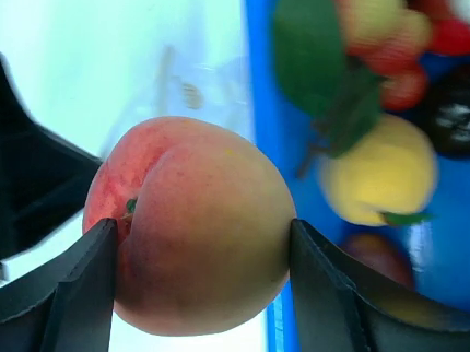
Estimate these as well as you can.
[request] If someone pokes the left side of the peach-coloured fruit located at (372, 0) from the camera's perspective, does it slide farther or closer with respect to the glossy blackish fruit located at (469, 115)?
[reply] closer
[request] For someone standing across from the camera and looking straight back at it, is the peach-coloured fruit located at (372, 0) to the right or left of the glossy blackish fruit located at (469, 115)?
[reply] right
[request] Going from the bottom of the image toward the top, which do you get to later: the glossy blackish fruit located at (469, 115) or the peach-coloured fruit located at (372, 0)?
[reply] the peach-coloured fruit
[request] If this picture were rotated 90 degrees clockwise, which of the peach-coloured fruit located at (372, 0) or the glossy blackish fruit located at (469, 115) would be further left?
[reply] the glossy blackish fruit
